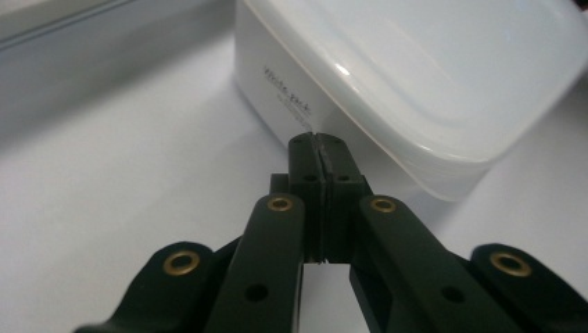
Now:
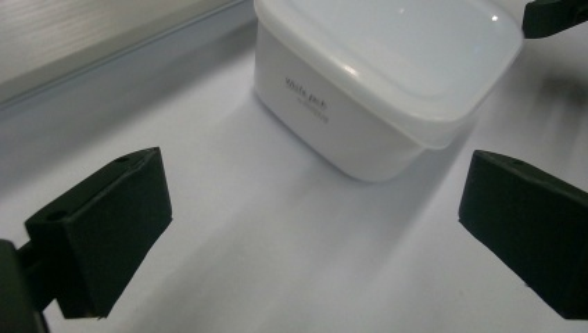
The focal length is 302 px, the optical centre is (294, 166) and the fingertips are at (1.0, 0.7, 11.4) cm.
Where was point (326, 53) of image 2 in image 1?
[315, 46]
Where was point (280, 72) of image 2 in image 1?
[260, 59]
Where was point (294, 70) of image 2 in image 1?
[275, 59]
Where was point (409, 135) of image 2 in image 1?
[408, 170]
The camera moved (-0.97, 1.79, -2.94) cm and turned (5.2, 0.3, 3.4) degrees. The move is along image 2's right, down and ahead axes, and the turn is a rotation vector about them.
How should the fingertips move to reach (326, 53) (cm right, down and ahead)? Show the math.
Same point in image 1: (315, 46)
Lens distortion: small
With the camera's turn undone = (315, 46) rotated by (-5.2, -0.3, -3.4) degrees = (307, 76)
Shift in y = 76 - 53 = 23 px
Pixels from centre = 76 - 166 = -90 px
Depth = (focal length · move down - pixels from centre · move ahead) / shift = (302 · 1.79 - (-90) · (-2.94)) / 23 = (540.58 - 264.6) / 23 = 275.98 / 23 = 12.0 cm
Right of the camera = (x - centre x) · depth / focal length = (326 - 294) · 12.0 / 302 = 1.3 cm
Down from the camera = (y - centre y) · depth / focal length = (53 - 166) · 12.0 / 302 = -4.5 cm
Offset = (right, down, depth) - fingertips = (1.3, -4.5, 12.0) - (1.0, 0.7, 11.4) = (0.3, -5.2, 0.6) cm
Between the fingers? no
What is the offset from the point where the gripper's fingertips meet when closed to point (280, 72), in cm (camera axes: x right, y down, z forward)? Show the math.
Same point in image 1: (260, 59)
Lens distortion: small
With the camera's turn undone = (260, 59) rotated by (-5.2, -0.3, -3.4) degrees = (254, 91)
Shift in x = 254 - 280 = -26 px
Pixels from centre = 254 - 294 = -40 px
Depth = (focal length · move right - pixels from centre · move ahead) / shift = (302 · (-0.97) - (-40) · (-2.94)) / (-26) = (-292.94 - 117.6) / (-26) = -410.54 / (-26) = 15.8 cm
Right of the camera = (x - centre x) · depth / focal length = (280 - 294) · 15.8 / 302 = -0.7 cm
Down from the camera = (y - centre y) · depth / focal length = (72 - 166) · 15.8 / 302 = -4.9 cm
Offset = (right, down, depth) - fingertips = (-0.7, -4.9, 15.8) - (1.0, 0.7, 11.4) = (-1.7, -5.6, 4.4) cm
Between the fingers? no
